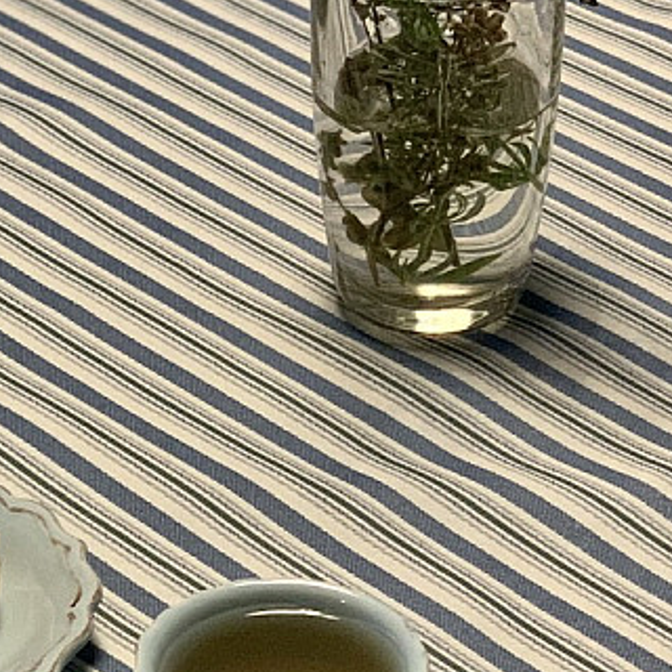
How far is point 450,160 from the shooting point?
1059 mm

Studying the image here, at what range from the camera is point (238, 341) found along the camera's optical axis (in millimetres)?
1121

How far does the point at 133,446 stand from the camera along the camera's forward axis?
1.04 metres

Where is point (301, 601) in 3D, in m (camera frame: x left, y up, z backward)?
(0.01, -0.09, -0.81)

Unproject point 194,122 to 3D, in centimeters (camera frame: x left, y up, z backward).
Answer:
(8, 12, -131)

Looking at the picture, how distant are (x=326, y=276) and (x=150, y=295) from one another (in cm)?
9

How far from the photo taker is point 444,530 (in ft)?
3.24

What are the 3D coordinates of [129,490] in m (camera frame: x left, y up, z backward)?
(0.09, -0.07, -1.01)

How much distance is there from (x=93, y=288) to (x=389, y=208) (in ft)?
0.56

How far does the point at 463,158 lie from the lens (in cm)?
106

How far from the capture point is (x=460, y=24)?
3.34 ft

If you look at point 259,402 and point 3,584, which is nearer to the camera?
point 3,584

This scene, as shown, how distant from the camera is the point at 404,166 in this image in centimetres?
107

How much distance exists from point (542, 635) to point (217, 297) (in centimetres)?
30

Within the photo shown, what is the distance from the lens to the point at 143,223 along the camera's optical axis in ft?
3.99

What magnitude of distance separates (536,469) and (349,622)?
0.80ft

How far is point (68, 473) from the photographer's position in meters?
1.02

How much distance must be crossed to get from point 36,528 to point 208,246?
0.98ft

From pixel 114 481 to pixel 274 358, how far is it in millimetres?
126

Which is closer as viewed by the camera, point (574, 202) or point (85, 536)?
point (85, 536)
